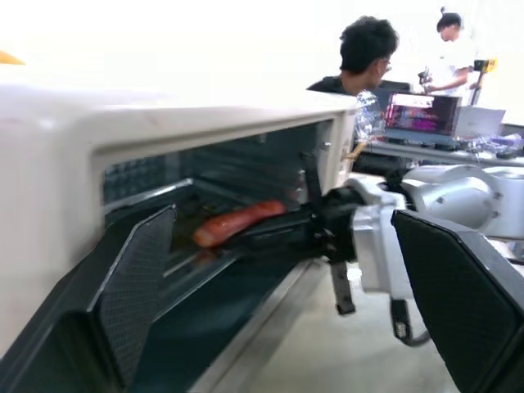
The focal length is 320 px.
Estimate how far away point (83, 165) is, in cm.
8.7
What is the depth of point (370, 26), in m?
0.97
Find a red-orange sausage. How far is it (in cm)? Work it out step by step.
Pixel: (238, 222)
Opposite edges: (195, 242), (278, 200)
Apparent size = sqrt((278 - 195)**2 + (242 - 200)**2) = 93 px
True size ~ 8.0 cm
Depth = focal length * true size / apparent size = 320 * 8.0 / 93 = 27.5 cm
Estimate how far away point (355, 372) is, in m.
0.24
